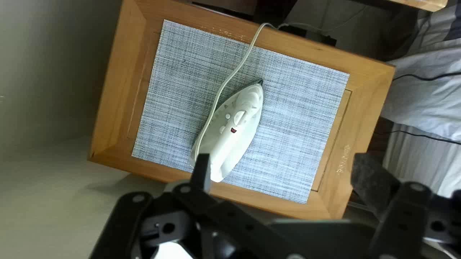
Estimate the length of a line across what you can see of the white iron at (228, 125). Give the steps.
True span: about 10.4 cm
Endpoints: (212, 117), (253, 137)
Apparent span = sqrt((253 - 212)^2 + (137 - 117)^2) = 46 px
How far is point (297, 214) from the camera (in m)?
0.665
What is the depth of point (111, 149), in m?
0.652
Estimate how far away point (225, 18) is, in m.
0.605
